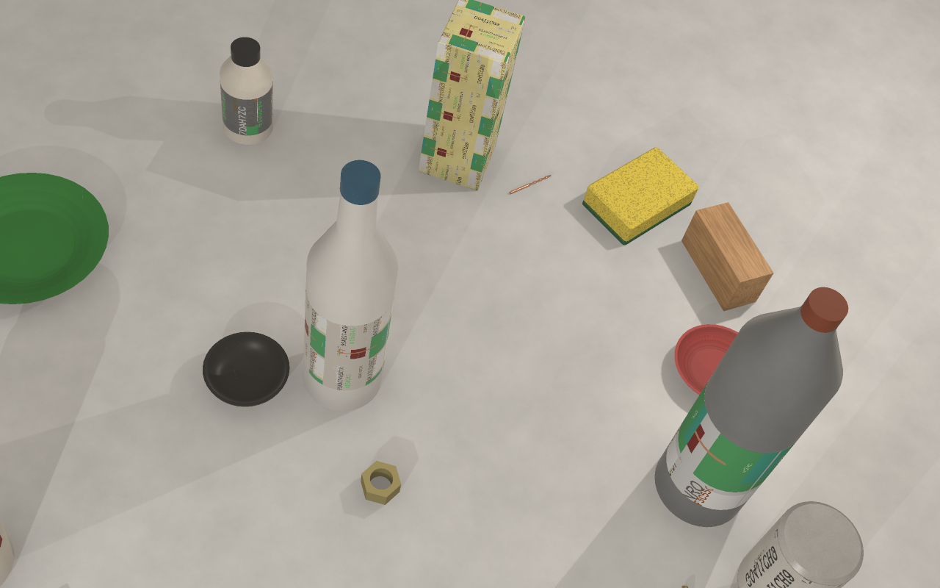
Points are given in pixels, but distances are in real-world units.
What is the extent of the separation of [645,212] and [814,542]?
419mm

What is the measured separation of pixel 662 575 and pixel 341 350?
1.165 ft

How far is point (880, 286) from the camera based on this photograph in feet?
4.101

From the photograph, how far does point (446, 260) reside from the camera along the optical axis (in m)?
1.187

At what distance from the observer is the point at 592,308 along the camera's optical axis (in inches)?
46.40

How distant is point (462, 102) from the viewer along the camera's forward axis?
1147mm

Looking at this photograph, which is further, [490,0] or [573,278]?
[490,0]

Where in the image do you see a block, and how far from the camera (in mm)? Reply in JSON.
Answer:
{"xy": [726, 256], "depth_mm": 1172}

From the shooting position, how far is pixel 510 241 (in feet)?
3.981

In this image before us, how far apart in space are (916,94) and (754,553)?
72.9 centimetres

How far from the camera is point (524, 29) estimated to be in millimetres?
1405

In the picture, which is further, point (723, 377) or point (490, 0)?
point (490, 0)

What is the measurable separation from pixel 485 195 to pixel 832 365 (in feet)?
1.619

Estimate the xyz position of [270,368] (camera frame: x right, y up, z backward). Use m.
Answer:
(-0.191, -0.071, -1.080)

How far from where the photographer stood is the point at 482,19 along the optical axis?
111.9 cm

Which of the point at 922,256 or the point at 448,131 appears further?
the point at 922,256

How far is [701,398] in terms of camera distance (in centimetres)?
96.0

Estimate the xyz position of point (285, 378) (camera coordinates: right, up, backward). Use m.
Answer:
(-0.173, -0.080, -1.057)

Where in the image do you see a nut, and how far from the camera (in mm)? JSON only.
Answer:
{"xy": [385, 472], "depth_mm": 1030}
